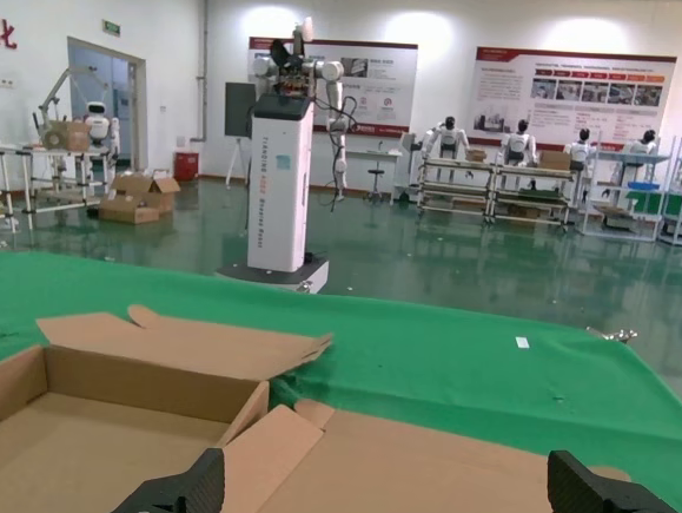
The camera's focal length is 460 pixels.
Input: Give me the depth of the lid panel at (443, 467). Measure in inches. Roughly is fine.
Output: 16 in
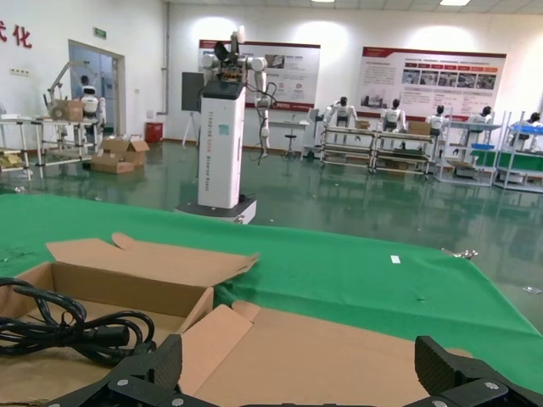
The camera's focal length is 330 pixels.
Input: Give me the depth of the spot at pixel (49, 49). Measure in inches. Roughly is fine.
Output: 191 in
